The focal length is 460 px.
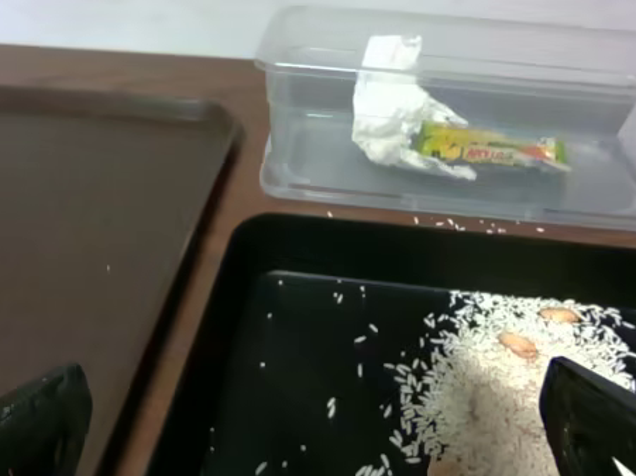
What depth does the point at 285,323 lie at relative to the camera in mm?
261

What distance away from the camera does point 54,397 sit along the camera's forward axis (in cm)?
8.3

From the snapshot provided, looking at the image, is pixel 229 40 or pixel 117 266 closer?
pixel 117 266

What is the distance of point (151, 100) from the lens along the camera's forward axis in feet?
1.44

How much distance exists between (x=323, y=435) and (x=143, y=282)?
14.3 cm

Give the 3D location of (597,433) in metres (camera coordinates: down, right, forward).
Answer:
(0.032, 0.045, 0.075)

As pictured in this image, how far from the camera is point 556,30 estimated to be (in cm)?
38.4

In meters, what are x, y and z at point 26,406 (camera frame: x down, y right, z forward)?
(0.029, -0.049, 0.076)

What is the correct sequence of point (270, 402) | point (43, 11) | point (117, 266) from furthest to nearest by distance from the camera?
1. point (43, 11)
2. point (117, 266)
3. point (270, 402)

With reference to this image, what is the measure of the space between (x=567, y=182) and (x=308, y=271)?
225 mm

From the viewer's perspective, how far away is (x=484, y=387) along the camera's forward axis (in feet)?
0.77

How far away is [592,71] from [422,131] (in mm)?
175

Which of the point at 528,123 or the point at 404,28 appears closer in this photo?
the point at 528,123

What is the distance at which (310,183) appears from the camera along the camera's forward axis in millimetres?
358

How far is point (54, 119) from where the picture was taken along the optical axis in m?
0.42

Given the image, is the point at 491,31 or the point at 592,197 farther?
the point at 491,31

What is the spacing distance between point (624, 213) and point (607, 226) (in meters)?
0.02

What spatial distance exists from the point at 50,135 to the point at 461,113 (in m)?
0.35

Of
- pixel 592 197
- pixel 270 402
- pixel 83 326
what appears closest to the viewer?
pixel 270 402

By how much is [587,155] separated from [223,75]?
0.38m

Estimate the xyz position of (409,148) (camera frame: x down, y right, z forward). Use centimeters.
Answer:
(-6.8, 6.9, 34.7)

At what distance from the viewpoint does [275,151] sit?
0.36 metres

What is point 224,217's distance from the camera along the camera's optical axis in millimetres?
332
